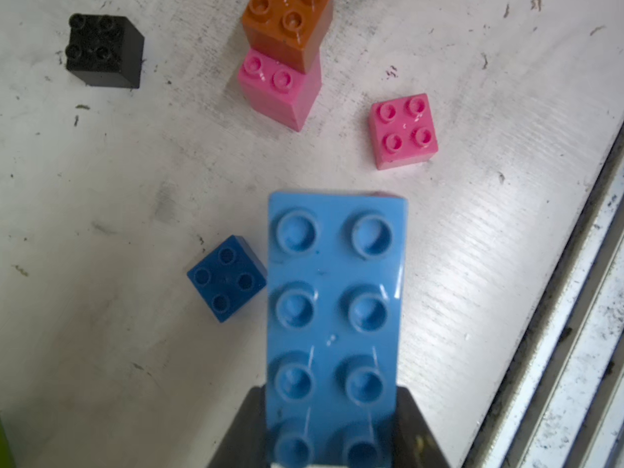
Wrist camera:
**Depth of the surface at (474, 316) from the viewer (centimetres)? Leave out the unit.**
19.0

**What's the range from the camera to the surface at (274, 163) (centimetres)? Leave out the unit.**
20.0

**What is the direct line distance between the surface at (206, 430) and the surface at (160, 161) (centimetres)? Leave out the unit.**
14.7

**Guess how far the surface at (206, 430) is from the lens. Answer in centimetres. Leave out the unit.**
19.7

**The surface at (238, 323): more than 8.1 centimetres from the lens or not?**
yep

